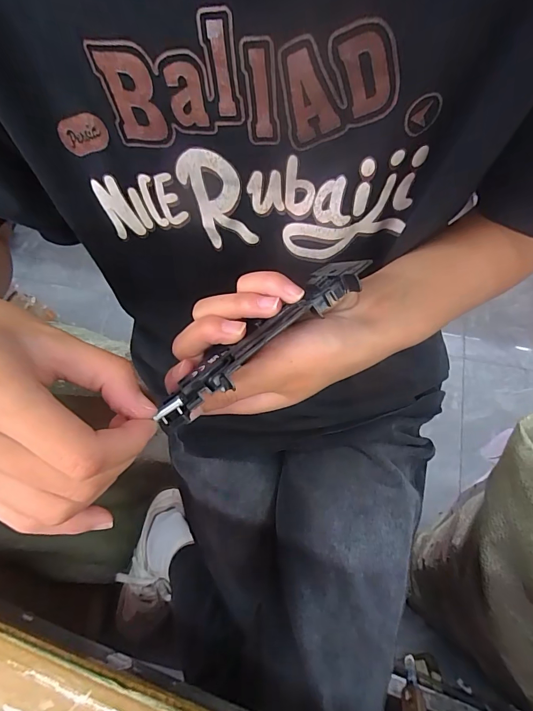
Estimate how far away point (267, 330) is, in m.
0.185
